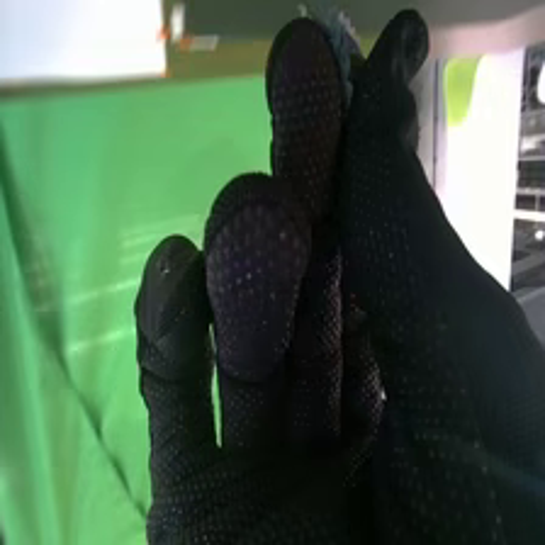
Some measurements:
1. Along the viewing direction, how far away is point x=23, y=215?
98.2 centimetres
2. Roughly how far is point x=307, y=390 from point x=8, y=349 in the actual scene?
135.5 centimetres
3. Point x=18, y=215 is less than 200 centimetres from camera, true? Reply YES or NO.
YES
4. How far away does point x=8, y=349 sit from the point where this was shot?
100.4 centimetres
5. As seen in the photo, which lies farther from the camera: point x=307, y=390 or point x=18, y=234?
Point x=18, y=234
6. From where this photo was taken, how far away is point x=47, y=195?
99.5 centimetres
7. Point x=52, y=137 — depth?
96.0 centimetres
8. Based on this photo, what's the distance between point x=52, y=137 and point x=18, y=234?
23.8 centimetres
